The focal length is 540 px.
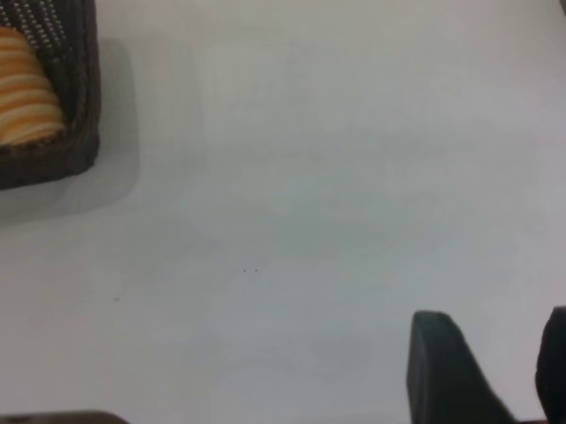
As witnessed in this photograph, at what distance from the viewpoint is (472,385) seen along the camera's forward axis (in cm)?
9.3

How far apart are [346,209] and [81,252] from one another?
0.227 meters

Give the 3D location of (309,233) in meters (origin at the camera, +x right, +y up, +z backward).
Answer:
(0.027, -0.015, -0.456)

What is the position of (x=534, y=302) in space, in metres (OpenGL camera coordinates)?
(0.200, -0.067, -0.424)

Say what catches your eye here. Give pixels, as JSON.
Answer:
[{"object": "basket", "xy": [78, 106]}]

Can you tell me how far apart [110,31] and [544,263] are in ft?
1.541

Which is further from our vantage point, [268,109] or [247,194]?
[268,109]

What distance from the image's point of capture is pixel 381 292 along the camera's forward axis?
43.1cm

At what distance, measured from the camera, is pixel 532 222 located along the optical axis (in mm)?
454

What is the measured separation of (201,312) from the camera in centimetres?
42.9

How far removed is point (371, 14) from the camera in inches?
22.13

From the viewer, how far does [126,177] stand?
48.7cm

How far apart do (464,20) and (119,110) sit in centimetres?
35.8

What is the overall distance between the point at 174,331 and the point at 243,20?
1.086 feet

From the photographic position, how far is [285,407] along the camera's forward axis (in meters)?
0.396

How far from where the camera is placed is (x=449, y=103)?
510 millimetres

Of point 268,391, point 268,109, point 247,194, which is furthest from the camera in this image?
point 268,109

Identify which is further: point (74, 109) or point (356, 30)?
point (356, 30)
